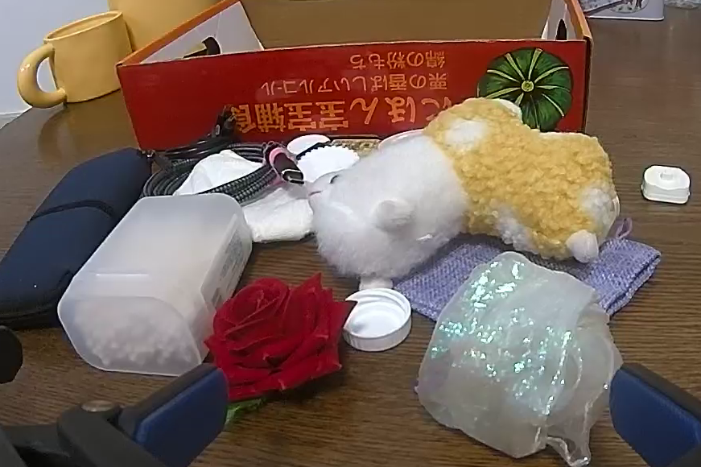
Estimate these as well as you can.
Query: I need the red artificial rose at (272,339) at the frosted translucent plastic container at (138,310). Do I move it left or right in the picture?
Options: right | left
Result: left
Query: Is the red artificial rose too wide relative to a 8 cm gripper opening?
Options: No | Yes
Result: No
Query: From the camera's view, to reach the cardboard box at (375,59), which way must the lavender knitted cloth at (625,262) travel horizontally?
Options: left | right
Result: left
